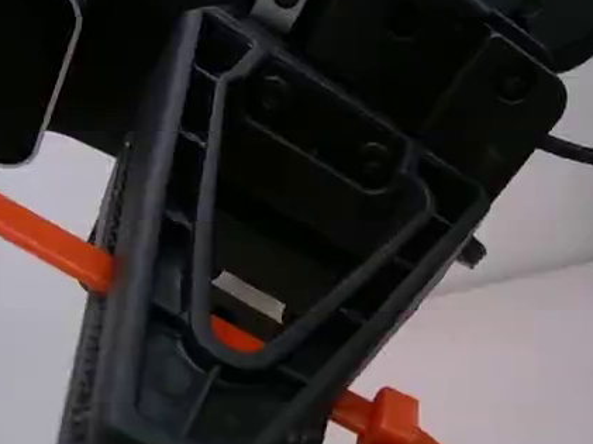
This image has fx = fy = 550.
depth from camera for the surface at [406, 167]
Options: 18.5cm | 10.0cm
10.0cm
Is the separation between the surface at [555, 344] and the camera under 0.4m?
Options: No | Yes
No
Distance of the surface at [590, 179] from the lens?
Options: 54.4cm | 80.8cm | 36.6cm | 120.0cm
80.8cm
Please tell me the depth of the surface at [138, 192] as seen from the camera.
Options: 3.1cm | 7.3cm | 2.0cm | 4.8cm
7.3cm
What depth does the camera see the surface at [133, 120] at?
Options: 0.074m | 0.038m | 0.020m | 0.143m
0.143m
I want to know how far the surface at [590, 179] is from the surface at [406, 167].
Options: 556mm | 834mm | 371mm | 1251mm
834mm
